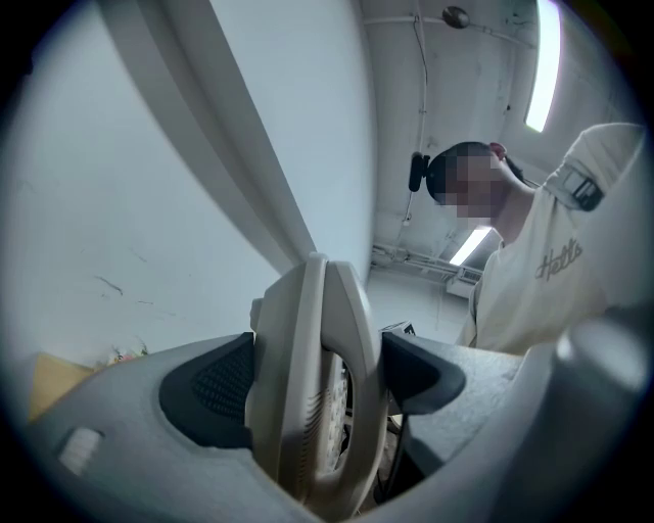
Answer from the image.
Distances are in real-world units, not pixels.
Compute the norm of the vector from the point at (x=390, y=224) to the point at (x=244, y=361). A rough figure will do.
9 feet.
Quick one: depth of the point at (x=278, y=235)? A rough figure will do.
2 feet.
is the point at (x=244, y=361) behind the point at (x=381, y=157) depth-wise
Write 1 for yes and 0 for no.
0
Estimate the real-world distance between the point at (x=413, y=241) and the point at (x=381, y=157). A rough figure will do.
6 feet.
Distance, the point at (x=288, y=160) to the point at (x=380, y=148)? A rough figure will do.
6 feet.
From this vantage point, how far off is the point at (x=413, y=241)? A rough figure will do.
9 feet.
